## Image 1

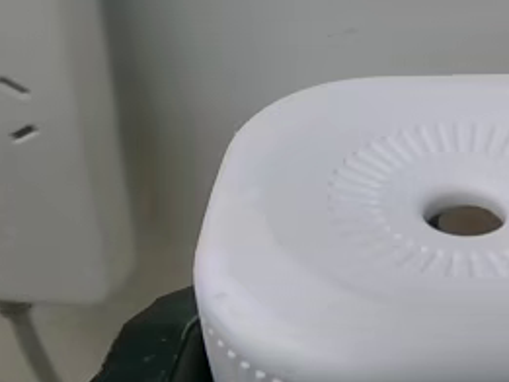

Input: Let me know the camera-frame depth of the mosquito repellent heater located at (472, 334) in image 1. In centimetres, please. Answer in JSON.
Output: {"estimate_cm": 6.1}
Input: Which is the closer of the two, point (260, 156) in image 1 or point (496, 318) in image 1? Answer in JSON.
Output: {"estimate": "point (496, 318) in image 1"}
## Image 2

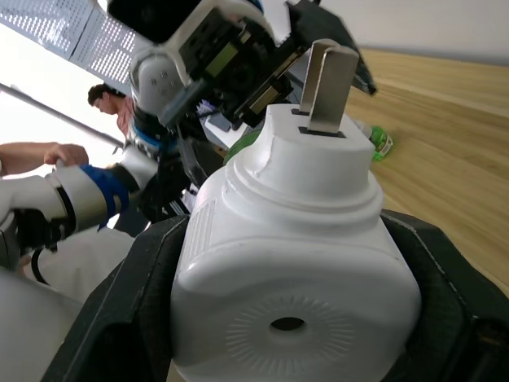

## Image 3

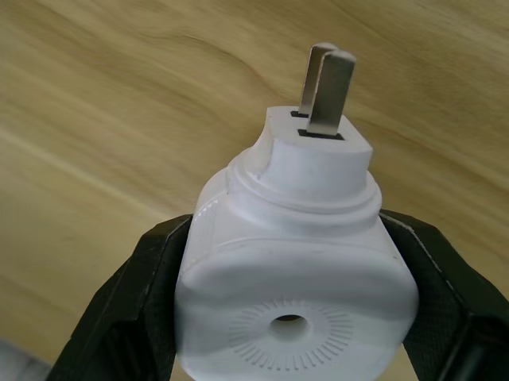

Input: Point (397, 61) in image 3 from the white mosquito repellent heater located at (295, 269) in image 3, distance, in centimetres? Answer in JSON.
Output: {"estimate_cm": 9.0}
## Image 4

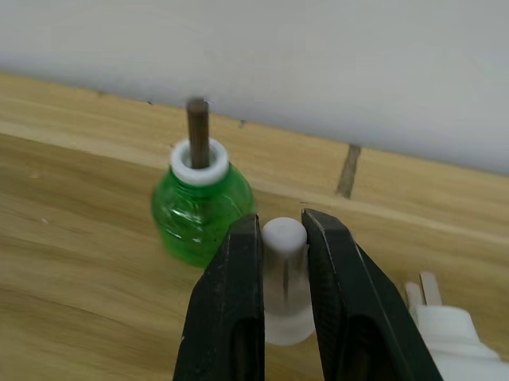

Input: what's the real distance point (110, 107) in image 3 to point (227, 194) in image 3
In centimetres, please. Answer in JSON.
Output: {"estimate_cm": 9.2}
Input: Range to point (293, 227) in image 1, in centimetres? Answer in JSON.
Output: {"estimate_cm": 7.6}
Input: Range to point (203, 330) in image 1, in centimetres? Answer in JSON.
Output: {"estimate_cm": 7.5}
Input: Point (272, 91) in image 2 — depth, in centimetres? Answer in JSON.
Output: {"estimate_cm": 18.1}
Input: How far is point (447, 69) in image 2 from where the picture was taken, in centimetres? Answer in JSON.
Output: {"estimate_cm": 44.1}
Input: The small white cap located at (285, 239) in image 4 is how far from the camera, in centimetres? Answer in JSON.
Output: {"estimate_cm": 8.7}
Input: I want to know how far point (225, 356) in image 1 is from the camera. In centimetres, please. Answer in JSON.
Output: {"estimate_cm": 7.0}
